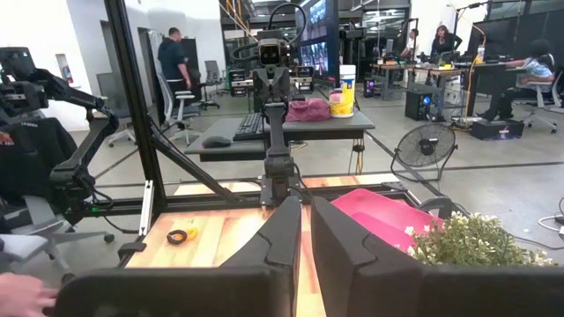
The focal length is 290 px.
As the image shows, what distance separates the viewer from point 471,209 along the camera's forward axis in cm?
230.3

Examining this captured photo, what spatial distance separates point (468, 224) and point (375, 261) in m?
0.377

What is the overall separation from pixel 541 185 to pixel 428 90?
8.358 ft

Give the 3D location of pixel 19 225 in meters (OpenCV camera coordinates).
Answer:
(-1.461, 0.367, 1.597)

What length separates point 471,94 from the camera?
158.03 inches

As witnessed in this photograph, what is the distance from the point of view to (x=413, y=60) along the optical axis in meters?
5.471

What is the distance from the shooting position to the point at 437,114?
4541 mm

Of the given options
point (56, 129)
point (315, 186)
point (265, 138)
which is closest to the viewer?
point (315, 186)

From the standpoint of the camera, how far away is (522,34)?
3760 millimetres

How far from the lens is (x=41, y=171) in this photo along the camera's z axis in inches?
61.38

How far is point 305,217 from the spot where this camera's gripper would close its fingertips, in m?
0.682

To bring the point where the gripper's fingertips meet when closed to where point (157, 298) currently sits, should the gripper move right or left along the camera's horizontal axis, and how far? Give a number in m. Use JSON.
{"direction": "left", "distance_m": 0.026}

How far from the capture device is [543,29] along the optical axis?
12.140ft

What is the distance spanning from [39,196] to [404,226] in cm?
192.2

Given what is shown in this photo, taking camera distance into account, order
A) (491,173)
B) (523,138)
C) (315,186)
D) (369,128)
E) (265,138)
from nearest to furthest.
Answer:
(315,186)
(369,128)
(265,138)
(491,173)
(523,138)

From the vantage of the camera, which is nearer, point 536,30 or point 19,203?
point 19,203

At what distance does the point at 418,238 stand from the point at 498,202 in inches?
100.56

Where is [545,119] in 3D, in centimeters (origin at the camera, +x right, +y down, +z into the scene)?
(404.1, -62.9, 429.0)

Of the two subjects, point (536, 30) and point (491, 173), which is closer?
point (491, 173)

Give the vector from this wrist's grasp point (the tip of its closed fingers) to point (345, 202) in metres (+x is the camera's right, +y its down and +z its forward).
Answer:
(0.162, 0.090, 0.641)

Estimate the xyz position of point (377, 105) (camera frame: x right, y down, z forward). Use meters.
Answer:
(2.053, -1.159, 5.953)

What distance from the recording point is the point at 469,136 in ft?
12.872

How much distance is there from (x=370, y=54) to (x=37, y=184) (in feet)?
19.644

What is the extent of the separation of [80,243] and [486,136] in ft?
15.262

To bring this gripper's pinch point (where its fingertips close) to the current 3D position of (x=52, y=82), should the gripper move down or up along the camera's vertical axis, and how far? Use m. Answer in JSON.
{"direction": "up", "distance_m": 0.217}

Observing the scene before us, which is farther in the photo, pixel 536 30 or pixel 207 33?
pixel 207 33

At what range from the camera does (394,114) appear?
5.295 meters
